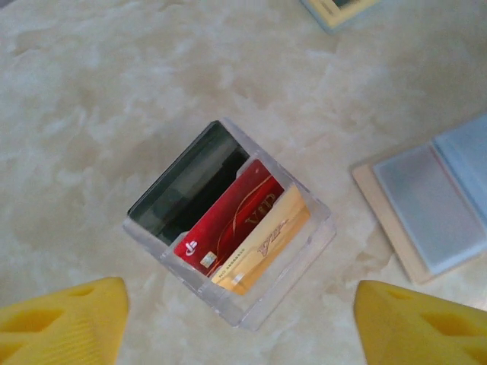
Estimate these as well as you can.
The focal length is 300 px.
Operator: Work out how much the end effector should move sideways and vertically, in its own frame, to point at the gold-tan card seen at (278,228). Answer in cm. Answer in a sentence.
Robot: It's 2.7 cm to the right and 5.3 cm down in the gripper's frame.
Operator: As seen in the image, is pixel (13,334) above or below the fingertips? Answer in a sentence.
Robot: Pixel (13,334) appears below the fingertips in the image.
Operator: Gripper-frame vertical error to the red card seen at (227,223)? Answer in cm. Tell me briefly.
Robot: Go 4.5 cm down.
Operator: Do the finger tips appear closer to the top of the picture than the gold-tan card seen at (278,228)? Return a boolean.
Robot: False.
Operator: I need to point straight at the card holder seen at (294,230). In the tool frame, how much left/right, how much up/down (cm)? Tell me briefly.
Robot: It's 4.3 cm to the right and 6.6 cm down.
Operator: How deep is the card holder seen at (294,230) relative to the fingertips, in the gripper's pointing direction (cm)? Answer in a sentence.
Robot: The axial distance from the jaws to the card holder seen at (294,230) is 13.1 cm.
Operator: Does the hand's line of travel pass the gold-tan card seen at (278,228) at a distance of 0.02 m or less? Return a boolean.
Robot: False
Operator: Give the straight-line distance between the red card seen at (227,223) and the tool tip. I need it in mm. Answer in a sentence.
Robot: The distance separating the red card seen at (227,223) from the fingertips is 117 mm.
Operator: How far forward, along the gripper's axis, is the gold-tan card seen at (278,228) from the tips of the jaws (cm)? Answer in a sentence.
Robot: In the pointing direction, the distance still to close between the jaws and the gold-tan card seen at (278,228) is 11.4 cm.
